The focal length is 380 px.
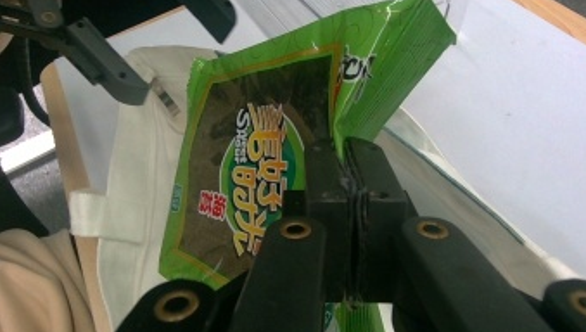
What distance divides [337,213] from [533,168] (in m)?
0.306

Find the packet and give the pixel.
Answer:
(246, 156)

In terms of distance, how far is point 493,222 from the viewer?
169mm

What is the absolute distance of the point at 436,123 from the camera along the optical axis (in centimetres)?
34.8

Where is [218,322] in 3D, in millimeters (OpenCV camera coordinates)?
(-11, 23, 57)

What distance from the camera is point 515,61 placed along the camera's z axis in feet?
1.224

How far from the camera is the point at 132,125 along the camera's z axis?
25.2 centimetres

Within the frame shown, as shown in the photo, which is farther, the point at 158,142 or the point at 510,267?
the point at 158,142

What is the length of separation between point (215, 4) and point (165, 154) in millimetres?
122

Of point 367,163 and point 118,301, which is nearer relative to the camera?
point 367,163

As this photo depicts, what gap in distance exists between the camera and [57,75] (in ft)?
1.514

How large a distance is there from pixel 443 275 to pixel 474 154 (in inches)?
11.92

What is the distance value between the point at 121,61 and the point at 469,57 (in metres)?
0.345

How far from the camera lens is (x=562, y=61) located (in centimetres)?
36.5

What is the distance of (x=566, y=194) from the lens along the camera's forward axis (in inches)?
11.69

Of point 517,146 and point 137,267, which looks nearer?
point 137,267

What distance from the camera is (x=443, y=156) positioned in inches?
12.70

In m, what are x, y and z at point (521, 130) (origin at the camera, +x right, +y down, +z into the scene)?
(0.208, -0.032, 0.332)
